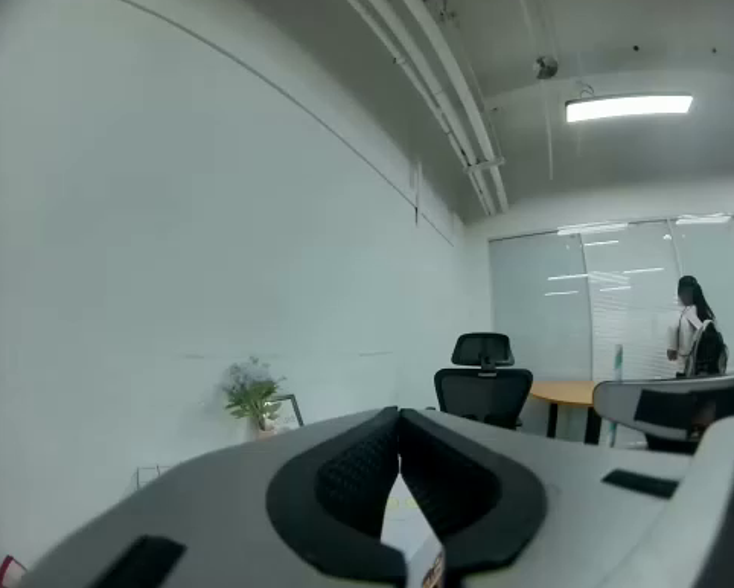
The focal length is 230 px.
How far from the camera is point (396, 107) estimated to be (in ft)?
5.696

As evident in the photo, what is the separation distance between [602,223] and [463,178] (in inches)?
77.98

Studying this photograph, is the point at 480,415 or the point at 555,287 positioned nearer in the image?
the point at 480,415

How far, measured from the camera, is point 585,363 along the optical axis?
1.795 metres

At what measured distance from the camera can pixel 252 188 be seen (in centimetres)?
78.0

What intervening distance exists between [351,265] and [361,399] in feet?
2.246

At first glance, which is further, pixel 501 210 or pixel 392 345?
pixel 501 210

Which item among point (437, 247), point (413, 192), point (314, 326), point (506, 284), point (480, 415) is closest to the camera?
point (314, 326)

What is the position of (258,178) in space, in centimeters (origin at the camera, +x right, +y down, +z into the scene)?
(-42.1, -43.2, 79.8)

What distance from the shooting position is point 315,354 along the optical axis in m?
0.943

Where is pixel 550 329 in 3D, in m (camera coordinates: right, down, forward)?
(2.064, 0.412, 2.101)

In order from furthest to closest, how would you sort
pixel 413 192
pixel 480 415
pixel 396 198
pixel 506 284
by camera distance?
pixel 506 284, pixel 413 192, pixel 396 198, pixel 480 415

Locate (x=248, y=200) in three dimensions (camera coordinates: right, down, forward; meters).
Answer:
(-0.431, -0.335, 0.769)

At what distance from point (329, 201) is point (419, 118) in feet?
6.287

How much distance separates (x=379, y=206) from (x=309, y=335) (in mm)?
909

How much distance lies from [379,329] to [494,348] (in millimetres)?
659

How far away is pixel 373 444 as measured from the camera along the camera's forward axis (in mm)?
83

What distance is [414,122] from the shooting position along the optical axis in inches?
77.82

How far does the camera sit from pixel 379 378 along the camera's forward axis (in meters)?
1.243

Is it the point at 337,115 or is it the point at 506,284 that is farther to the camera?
the point at 506,284

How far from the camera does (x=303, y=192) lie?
0.961m

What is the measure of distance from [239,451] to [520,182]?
140.04 inches

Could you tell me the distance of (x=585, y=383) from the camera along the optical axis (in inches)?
67.34
